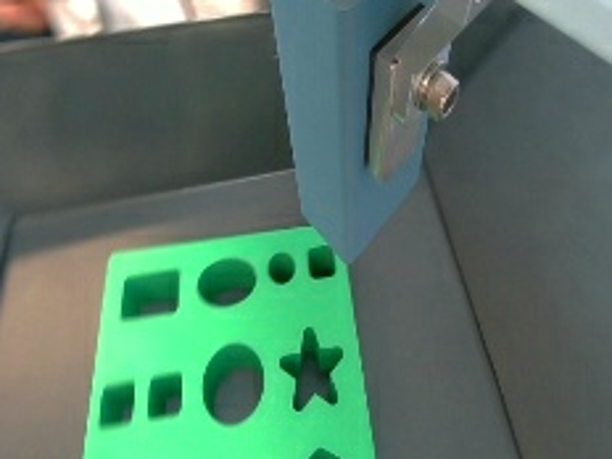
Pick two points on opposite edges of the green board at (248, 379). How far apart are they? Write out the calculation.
Physical span ≈ 23.0 cm
Edge pixels: (93, 379), (362, 379)
Span in the image = 362 − 93 = 269 px
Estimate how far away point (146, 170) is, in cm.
47.2
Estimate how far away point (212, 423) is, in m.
0.34
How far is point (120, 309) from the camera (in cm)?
37.5
